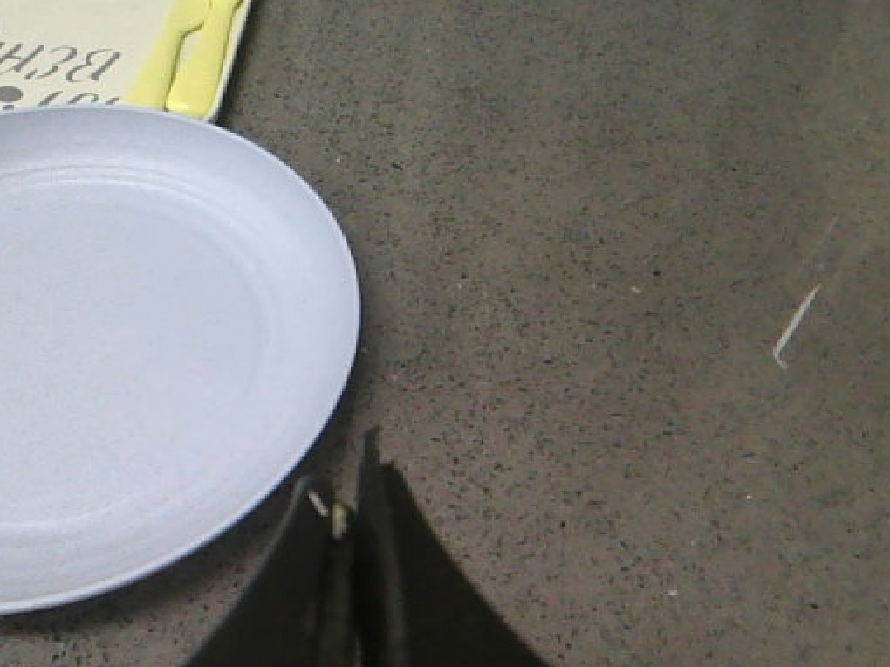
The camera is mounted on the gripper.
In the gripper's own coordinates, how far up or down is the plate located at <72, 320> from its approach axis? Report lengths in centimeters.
down: 5 cm
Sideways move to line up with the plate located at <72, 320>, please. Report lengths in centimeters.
left: 11 cm
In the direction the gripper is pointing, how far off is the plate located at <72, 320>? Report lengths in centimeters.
22 cm
